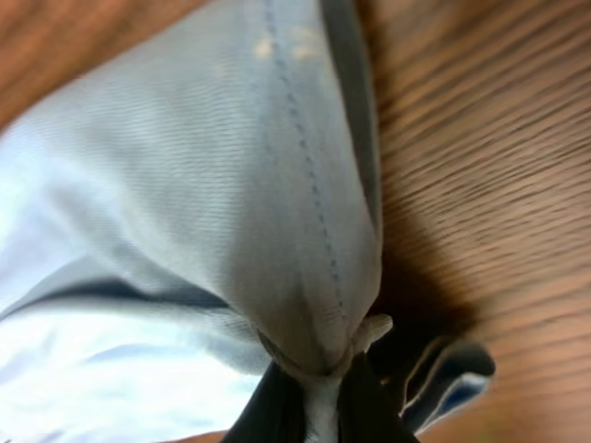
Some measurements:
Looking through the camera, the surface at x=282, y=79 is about 102 millimetres away.
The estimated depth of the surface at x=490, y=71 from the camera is 94 millimetres.
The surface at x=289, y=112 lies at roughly 107 millimetres from the camera.
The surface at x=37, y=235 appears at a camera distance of 165 millimetres.
